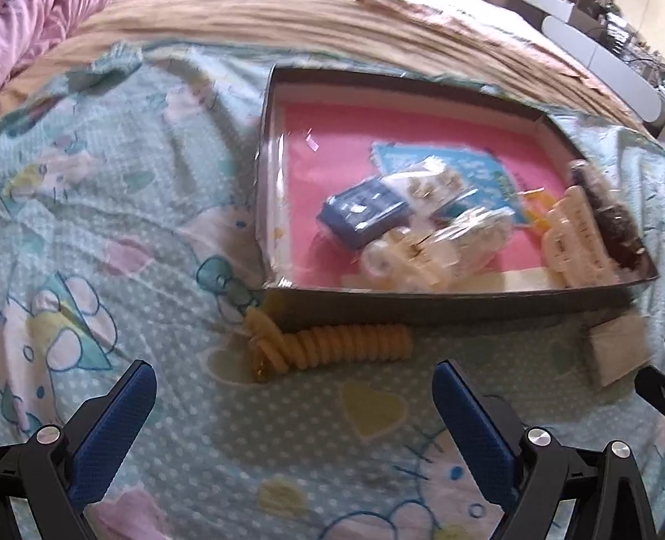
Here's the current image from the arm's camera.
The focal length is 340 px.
Prompt: Say the depth of the spot at pixel [297, 401].
1. 0.140 metres 2. 0.217 metres
Response: 1

Prompt: What is the depth value of the spot at pixel [280, 515]?
1. 0.071 metres 2. 0.109 metres 3. 0.169 metres
Response: 2

Prompt: What's the distance from my viewpoint to the spot at pixel [169, 149]?
1. 0.232 metres 2. 0.370 metres
Response: 1

Prompt: The spot at pixel [187, 356] is less than 0.34 metres from camera, true?
1. Yes 2. No
Response: 1

Prompt: Looking at this photo, is the spot at pixel [93, 107] farther from the camera than the spot at pixel [463, 267]?
1. No 2. Yes
Response: 2

Prompt: Judging from the image, how far is the spot at pixel [169, 149] from the spot at pixel [297, 401]?
1. 0.210 metres 2. 0.456 metres
Response: 1

Prompt: The spot at pixel [109, 41] is how far from the camera?
1. 0.846 metres 2. 0.593 metres 3. 1.207 metres 4. 0.415 metres
Response: 4

